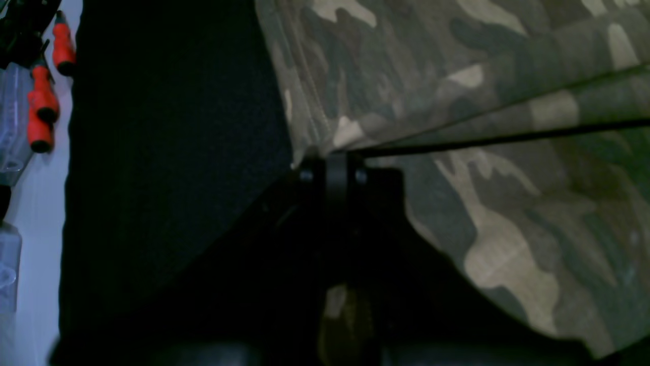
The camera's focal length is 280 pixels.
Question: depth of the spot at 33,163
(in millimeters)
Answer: Roughly 269 millimeters.

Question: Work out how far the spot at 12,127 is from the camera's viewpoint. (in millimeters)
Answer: 256 millimeters.

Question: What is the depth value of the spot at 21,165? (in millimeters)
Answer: About 266 millimeters.

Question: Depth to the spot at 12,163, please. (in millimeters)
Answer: The spot at 12,163 sits about 265 millimeters away.

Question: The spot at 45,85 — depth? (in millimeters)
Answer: It's about 264 millimeters away.

